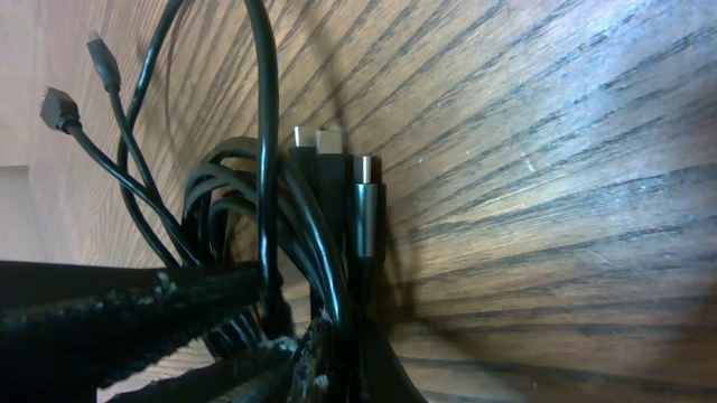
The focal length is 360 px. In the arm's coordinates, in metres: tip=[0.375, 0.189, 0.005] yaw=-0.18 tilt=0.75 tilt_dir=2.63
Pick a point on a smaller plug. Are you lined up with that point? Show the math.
Smaller plug: at (61, 111)
Where the gripper would land if lowered vertically: (354, 333)
Error right in the picture ≈ -0.159 m
Error up in the picture ≈ 0.058 m
Picture right, in the arm's axes = (cos(yaw), sin(yaw)) = (cos(-0.18), sin(-0.18)) = (0.984, -0.179)
Picture up, in the arm's axes = (-sin(yaw), cos(yaw)) = (0.179, 0.984)
Move = error right · picture right + error up · picture up = -0.159 · (0.984, -0.179) + 0.058 · (0.179, 0.984) = (-0.146, 0.086) m
New position = tip + move = (0.375, 0.189) + (-0.146, 0.086) = (0.229, 0.275) m
Length of the move = √((-0.146)² + 0.086²) = 0.169 m
Lined up (within 0.02 m)? 0.169 ≥ 0.02, so no
